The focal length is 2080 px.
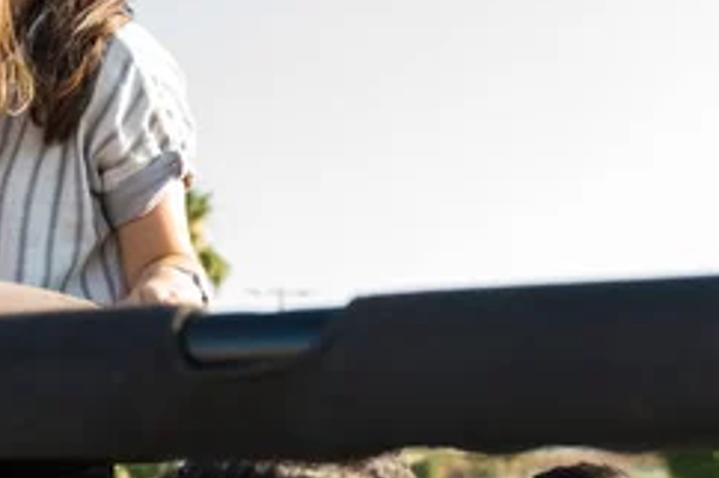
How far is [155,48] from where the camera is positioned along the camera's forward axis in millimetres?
2752

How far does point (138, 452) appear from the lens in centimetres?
107

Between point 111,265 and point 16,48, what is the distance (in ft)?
1.01

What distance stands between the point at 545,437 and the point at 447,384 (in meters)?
0.05

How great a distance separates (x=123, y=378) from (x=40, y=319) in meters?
0.07

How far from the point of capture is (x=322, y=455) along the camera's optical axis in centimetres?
104

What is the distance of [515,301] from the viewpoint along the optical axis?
101cm

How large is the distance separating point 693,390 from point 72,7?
1812 millimetres

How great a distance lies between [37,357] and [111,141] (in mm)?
1533

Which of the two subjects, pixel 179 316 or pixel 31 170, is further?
pixel 31 170

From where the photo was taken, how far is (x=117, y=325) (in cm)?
108

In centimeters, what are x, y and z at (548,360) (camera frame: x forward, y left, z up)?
(99, -9, -6)

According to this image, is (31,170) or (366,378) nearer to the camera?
(366,378)

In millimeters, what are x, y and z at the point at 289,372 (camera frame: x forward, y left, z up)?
(1037, 35, -66)

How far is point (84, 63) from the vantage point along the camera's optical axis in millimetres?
2591

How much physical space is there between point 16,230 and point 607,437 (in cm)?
165

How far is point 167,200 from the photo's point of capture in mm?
2619

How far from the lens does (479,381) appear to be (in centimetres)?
100

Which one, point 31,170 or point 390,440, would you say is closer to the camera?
point 390,440

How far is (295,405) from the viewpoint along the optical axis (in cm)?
103

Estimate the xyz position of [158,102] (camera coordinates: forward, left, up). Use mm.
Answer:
(2650, 256, 174)
